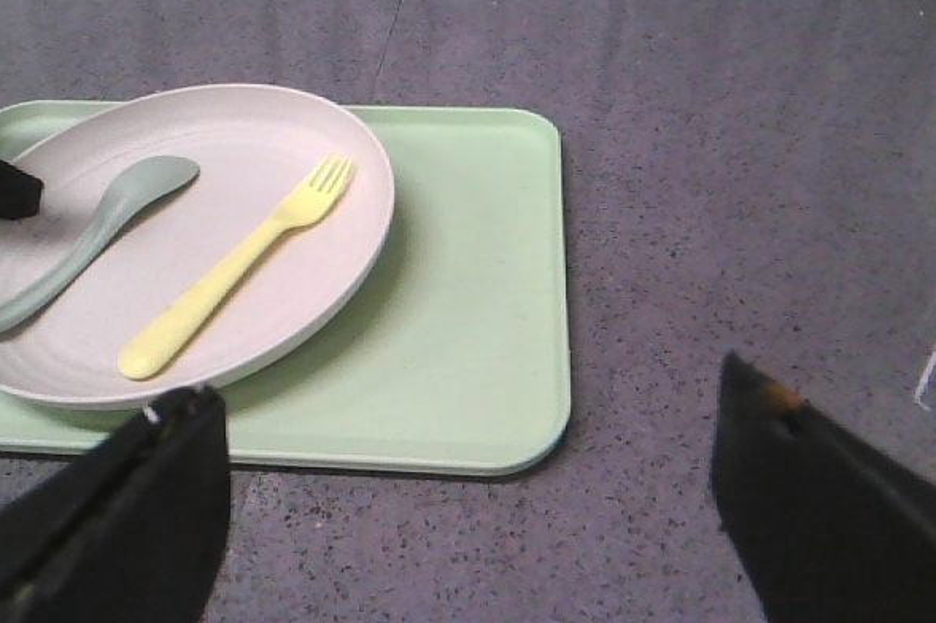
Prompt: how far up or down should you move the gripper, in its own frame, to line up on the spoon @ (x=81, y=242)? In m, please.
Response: 0.087 m down

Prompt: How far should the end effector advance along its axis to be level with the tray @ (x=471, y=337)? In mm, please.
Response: 227 mm

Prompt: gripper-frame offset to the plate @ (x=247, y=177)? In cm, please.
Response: 12.6 cm left / 6.7 cm down / 34.8 cm forward

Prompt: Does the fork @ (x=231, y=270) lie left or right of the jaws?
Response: left

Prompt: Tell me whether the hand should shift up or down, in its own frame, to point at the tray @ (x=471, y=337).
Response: down

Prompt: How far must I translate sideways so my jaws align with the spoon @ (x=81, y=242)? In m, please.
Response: 0.202 m left

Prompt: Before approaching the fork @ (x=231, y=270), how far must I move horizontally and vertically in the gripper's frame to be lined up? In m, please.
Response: 0.117 m left / 0.093 m down

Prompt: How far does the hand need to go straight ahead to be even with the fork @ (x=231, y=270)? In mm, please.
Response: 269 mm

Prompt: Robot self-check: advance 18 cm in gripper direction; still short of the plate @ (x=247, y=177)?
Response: yes

